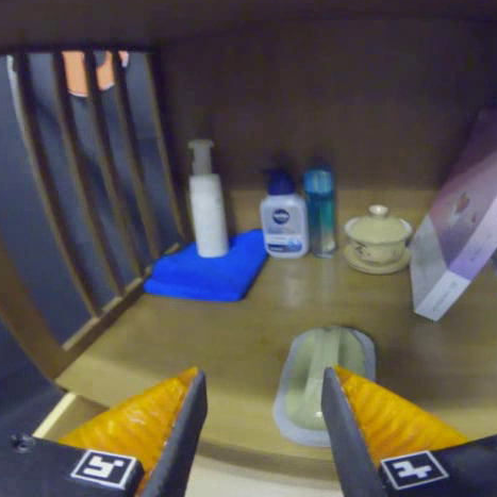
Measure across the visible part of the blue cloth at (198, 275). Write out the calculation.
Real size ≈ 16.0 cm
Endpoints: (145, 287), (264, 261)
Size in pixels = √((264 - 145)² + (287 - 261)²) = 122 px
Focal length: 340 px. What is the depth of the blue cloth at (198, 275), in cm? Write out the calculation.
Distance = focal length · real size / size in pixels = 340 · 16.0 / 122 = 44.6 cm
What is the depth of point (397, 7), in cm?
27.8
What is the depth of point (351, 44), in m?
0.346
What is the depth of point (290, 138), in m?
0.433
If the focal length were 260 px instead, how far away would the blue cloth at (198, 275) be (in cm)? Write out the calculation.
Distance = focal length · real size / size in pixels = 260 · 16.0 / 122 = 34.1 cm
